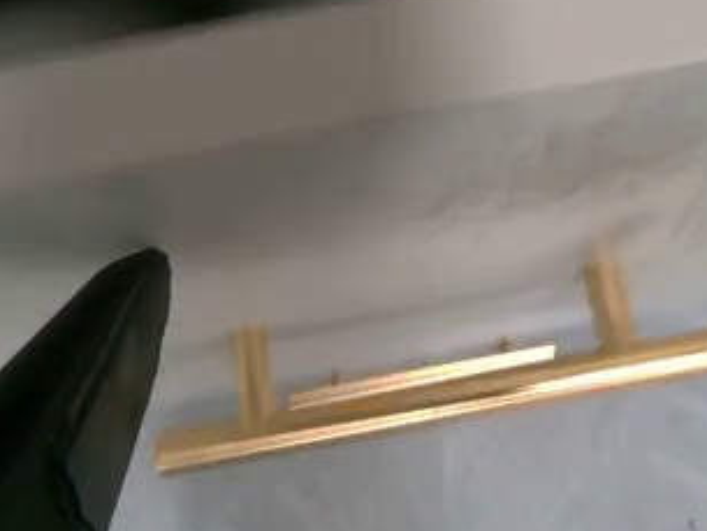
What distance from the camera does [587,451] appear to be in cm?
63.6

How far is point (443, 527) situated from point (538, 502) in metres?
0.084

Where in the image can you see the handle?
(453, 395)

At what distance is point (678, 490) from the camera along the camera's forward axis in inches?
24.54

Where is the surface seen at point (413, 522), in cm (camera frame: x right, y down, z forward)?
(5.2, 22.0, 64.1)

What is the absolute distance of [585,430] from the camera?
0.640 metres

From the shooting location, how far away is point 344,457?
0.658 meters

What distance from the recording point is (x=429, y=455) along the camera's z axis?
651 millimetres

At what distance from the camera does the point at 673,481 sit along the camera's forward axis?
625 mm

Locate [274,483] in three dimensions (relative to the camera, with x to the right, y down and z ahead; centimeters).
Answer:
(-6.8, 18.9, 66.0)

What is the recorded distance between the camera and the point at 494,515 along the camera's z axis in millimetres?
634

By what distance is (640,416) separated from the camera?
638 millimetres
